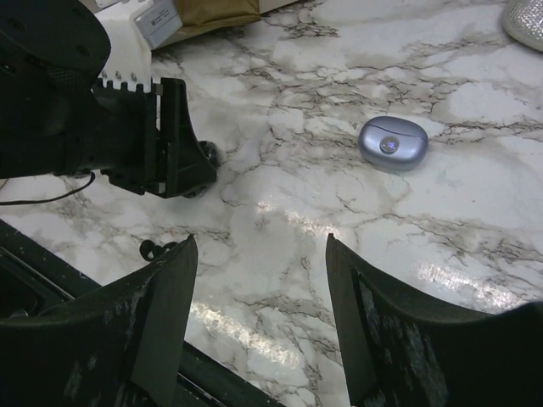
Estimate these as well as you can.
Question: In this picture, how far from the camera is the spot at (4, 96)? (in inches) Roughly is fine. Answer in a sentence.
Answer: Relative to the camera, the spot at (4, 96) sits at a depth of 6 inches.

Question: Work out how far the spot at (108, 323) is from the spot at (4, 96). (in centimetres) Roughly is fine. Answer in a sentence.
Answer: As the crow flies, the spot at (108, 323) to the spot at (4, 96) is 15 centimetres.

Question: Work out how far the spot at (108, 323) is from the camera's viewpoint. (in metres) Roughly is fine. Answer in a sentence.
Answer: The camera sees the spot at (108, 323) at a depth of 0.07 metres.

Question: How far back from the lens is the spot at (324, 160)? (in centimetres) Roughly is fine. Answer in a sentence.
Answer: From where the picture was taken, the spot at (324, 160) is about 35 centimetres away.

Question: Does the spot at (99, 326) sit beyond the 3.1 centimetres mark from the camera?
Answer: yes

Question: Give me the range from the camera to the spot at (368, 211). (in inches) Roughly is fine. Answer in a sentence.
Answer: The z-distance from the camera to the spot at (368, 211) is 13 inches.

